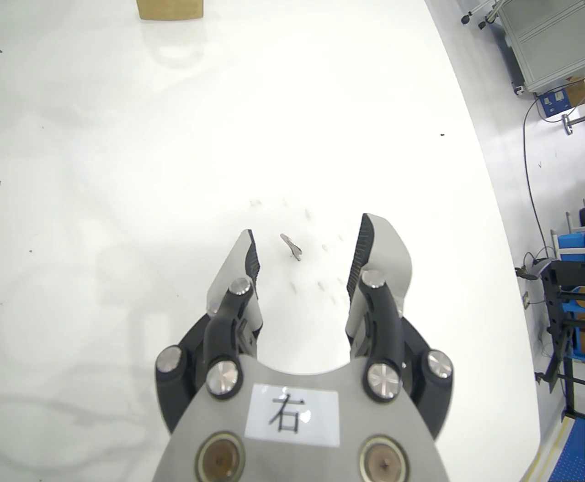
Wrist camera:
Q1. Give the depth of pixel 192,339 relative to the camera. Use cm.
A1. approximately 6.8 centimeters

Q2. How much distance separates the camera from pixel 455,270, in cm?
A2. approximately 23.8 centimeters

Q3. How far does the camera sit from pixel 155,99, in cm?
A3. approximately 14.9 centimeters

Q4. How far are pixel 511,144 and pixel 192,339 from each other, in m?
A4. approximately 2.660 meters

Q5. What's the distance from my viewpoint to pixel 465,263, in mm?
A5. approximately 246 millimeters

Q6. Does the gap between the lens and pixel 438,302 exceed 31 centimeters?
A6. no

